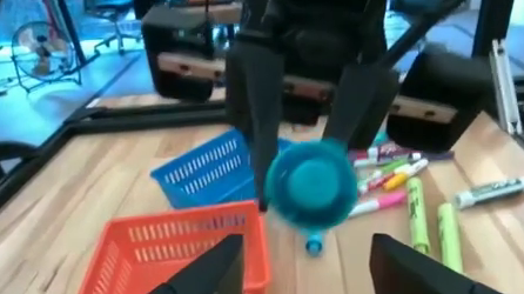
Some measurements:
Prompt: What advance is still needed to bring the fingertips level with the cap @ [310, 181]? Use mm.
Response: Roughly 26 mm ahead of the tips.

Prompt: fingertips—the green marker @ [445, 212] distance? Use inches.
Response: Roughly 13.2 in.

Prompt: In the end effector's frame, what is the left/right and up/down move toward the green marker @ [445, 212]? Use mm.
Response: It's 168 mm to the right and 105 mm down in the gripper's frame.

